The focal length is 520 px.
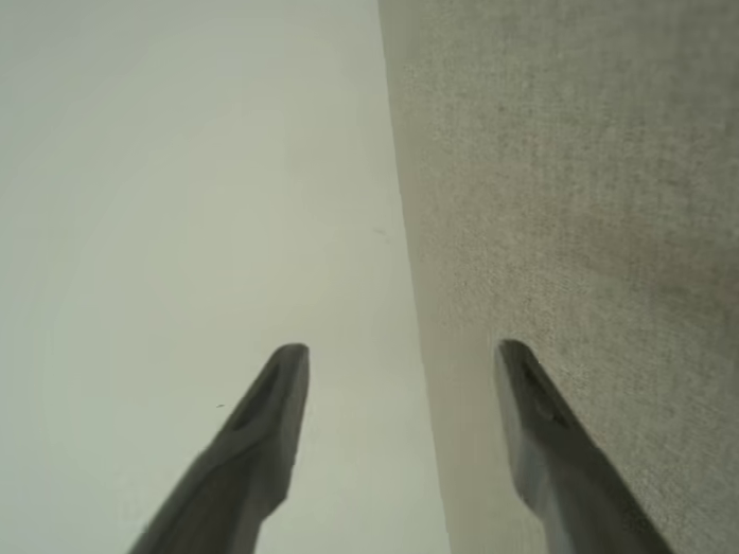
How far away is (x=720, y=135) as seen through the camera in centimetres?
10.3

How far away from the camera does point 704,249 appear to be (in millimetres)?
113

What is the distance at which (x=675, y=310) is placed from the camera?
0.12 m

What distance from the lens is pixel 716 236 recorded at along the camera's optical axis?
0.358 ft

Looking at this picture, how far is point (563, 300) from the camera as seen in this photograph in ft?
0.55

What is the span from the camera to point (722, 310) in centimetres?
11.2

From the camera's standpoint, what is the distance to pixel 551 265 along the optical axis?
0.17m

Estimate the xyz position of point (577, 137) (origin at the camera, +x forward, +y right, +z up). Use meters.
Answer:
(0.147, 0.059, 0.040)

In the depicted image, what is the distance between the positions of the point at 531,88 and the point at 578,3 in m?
0.03

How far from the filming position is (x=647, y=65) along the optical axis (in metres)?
0.12

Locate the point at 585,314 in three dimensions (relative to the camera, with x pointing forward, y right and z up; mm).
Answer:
(158, 68, -12)

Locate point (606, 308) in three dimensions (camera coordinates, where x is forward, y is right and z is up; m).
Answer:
(0.148, 0.070, -0.009)

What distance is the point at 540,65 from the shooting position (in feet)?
0.51
